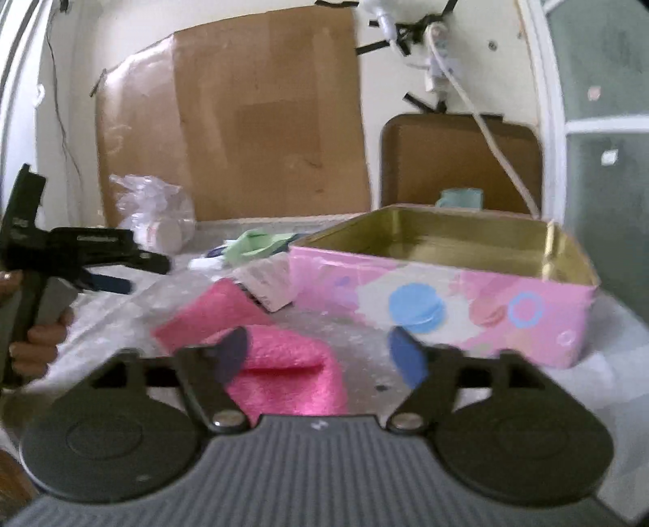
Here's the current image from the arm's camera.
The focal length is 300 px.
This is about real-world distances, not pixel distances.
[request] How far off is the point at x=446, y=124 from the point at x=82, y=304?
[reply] 70.5 centimetres
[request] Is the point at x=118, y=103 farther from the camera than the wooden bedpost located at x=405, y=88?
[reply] not found
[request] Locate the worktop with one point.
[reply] x=365, y=345
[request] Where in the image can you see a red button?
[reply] not in the image
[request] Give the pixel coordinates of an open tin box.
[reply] x=446, y=308
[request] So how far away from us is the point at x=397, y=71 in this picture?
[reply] 51.0 centimetres
